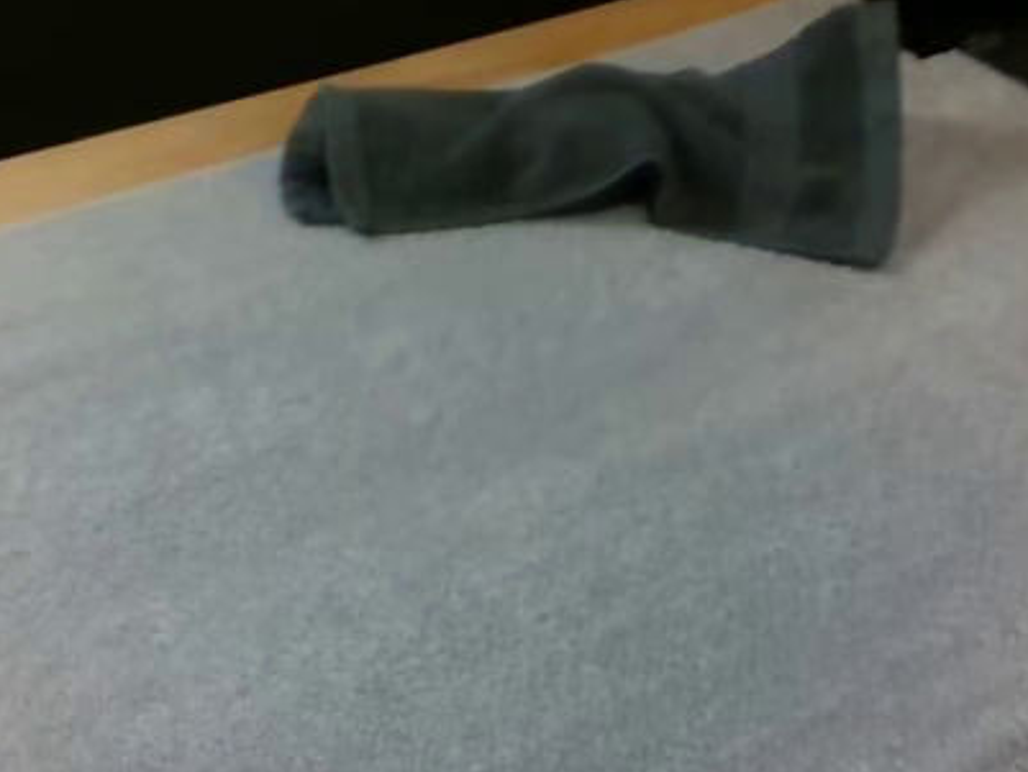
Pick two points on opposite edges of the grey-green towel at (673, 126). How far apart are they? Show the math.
Actual size: about 26.3 cm
Edges: (303, 113), (900, 135)
Size in pixels = sqrt((900 - 303)^2 + (135 - 113)^2) = 597 px
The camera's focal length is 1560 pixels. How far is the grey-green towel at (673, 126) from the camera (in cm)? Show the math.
Depth = focal length * actual size / size in pixels = 1560 * 26.3 / 597 = 68.7 cm
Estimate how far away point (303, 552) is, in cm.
52.6
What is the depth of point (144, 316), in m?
0.620
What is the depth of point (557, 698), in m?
0.483
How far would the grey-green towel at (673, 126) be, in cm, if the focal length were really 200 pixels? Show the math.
Depth = focal length * actual size / size in pixels = 200 * 26.3 / 597 = 8.8 cm
